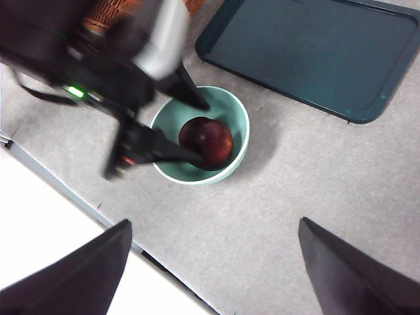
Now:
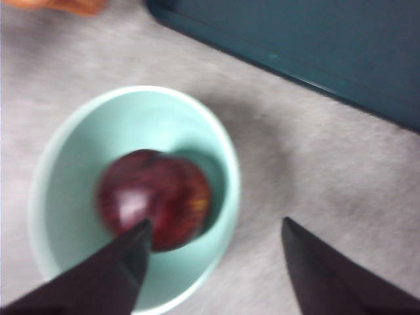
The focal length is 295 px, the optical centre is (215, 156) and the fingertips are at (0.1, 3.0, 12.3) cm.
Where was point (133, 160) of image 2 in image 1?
[197, 120]
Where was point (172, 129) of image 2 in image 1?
[211, 111]
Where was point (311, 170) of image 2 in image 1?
[285, 134]
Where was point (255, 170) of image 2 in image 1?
[256, 134]
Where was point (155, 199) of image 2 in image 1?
[209, 135]
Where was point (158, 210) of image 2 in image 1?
[210, 141]
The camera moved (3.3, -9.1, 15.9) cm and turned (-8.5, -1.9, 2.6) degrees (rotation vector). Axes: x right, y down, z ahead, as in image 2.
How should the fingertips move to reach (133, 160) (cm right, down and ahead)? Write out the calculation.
Same point in image 1: (197, 120)
Lens distortion: small
With the camera's turn undone = (197, 120) rotated by (8.5, 1.9, -2.6) degrees = (204, 75)
Shift in y = 75 - 160 = -85 px
Pixels from centre = 75 - 156 = -81 px
Depth = (focal length * move down - pixels from centre * move ahead) / shift = (295 * (-9.1) - (-81) * 15.9) / (-85) = (-2684.5 - (-1287.9)) / (-85) = -1396.6 / (-85) = 16.4 cm
Right of the camera = (x - centre x) * depth / focal length = (133 - 215) * 16.4 / 295 = -4.6 cm
Down from the camera = (y - centre y) * depth / focal length = (160 - 156) * 16.4 / 295 = 0.2 cm
Offset = (right, down, depth) - fingertips = (-4.6, 0.2, 16.4) - (0.1, 3.0, 12.3) = (-4.7, -2.8, 4.1) cm
Between the fingers? no
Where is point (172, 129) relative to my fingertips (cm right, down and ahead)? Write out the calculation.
Same point in image 1: (211, 111)
Lens distortion: small
With the camera's turn undone = (211, 111) rotated by (8.5, 1.9, -2.6) degrees = (218, 65)
Shift in y = 65 - 129 = -64 px
Pixels from centre = 65 - 156 = -91 px
Depth = (focal length * move down - pixels from centre * move ahead) / shift = (295 * (-9.1) - (-91) * 15.9) / (-64) = (-2684.5 - (-1446.9)) / (-64) = -1237.6 / (-64) = 19.3 cm
Right of the camera = (x - centre x) * depth / focal length = (172 - 215) * 19.3 / 295 = -2.8 cm
Down from the camera = (y - centre y) * depth / focal length = (129 - 156) * 19.3 / 295 = -1.8 cm
Offset = (right, down, depth) - fingertips = (-2.8, -1.8, 19.3) - (0.1, 3.0, 12.3) = (-2.9, -4.8, 7.0) cm
Between the fingers? no
